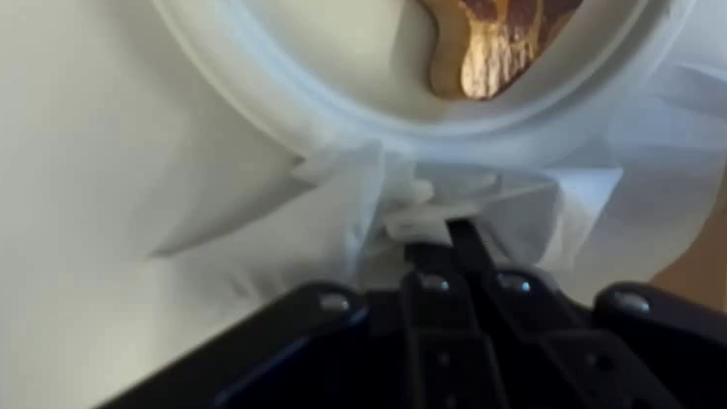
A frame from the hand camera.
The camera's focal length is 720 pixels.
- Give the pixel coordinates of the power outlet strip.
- I'd need a view that shows the power outlet strip, and this one doesn't.
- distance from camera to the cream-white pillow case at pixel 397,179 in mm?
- The camera can't see the cream-white pillow case from here.
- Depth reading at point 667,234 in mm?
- 221mm
